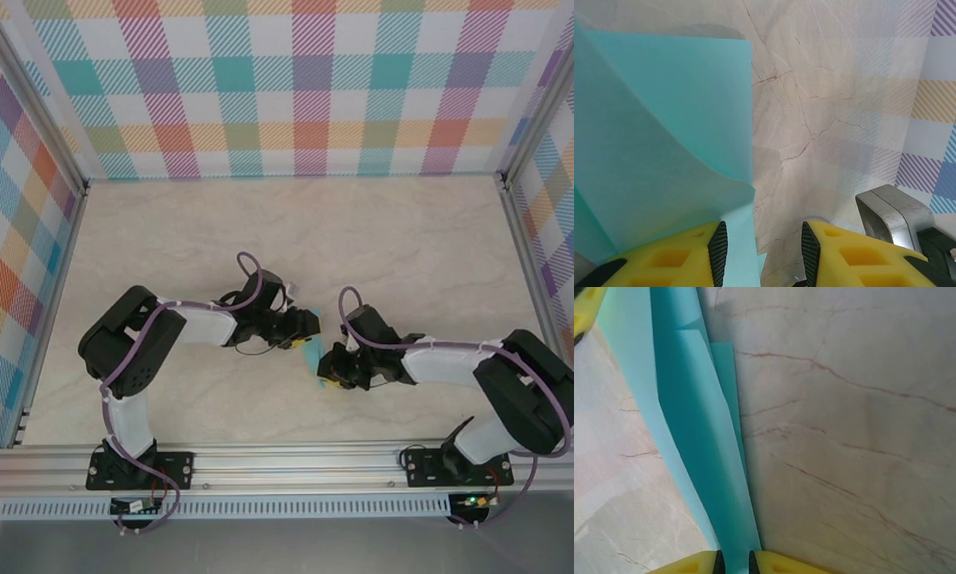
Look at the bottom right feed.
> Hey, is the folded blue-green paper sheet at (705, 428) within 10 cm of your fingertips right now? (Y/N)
Y
